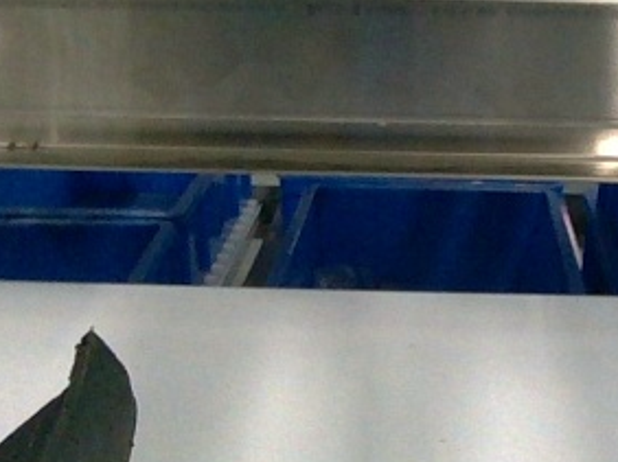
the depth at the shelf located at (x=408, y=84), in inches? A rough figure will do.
about 18 inches

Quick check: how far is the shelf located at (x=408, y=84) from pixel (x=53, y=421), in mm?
about 394 millimetres

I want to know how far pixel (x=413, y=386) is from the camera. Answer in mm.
about 470 millimetres

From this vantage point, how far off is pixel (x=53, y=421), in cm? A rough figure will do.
about 9 centimetres

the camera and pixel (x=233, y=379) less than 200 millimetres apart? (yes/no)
no

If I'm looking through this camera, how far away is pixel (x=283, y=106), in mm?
about 478 millimetres

